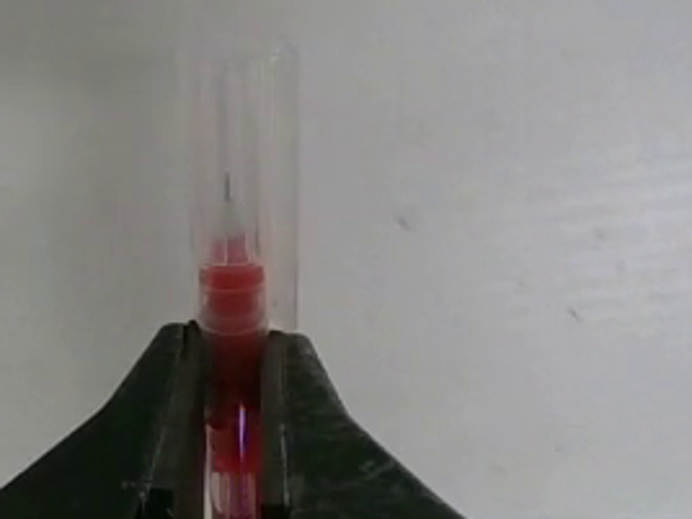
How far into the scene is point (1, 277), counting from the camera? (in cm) 21.3 cm
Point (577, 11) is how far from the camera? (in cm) 18.6 cm
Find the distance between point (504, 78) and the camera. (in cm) 19.2 cm
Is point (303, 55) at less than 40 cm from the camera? Yes
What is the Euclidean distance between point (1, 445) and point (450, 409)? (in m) 0.105 m
